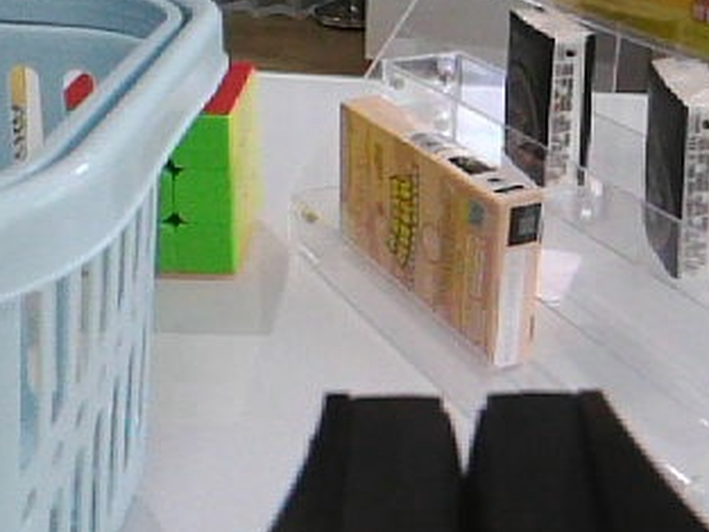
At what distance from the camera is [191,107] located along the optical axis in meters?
0.31

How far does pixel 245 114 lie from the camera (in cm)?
59.5

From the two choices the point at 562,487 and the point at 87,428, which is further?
the point at 87,428

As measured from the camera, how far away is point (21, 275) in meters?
0.22

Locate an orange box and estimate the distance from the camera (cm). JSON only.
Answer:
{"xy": [440, 227], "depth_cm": 51.3}

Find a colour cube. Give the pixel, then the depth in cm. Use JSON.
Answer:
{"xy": [204, 191], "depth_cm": 56.6}

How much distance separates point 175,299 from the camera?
1.860 ft

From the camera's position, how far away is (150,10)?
14.68 inches

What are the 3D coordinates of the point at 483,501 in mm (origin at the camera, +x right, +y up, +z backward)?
(11, -20, -98)

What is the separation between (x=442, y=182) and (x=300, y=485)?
1.343ft

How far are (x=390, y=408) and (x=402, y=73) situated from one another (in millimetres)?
506

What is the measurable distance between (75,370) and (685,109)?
0.748ft

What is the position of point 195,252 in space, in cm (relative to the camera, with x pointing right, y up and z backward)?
(-8.1, 0.7, -58.0)

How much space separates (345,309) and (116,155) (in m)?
0.33

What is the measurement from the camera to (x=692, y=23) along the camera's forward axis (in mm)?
467

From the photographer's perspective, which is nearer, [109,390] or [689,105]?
[109,390]

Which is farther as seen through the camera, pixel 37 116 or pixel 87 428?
pixel 37 116

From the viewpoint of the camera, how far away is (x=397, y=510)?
0.10 metres

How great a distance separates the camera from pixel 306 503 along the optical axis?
0.319 feet
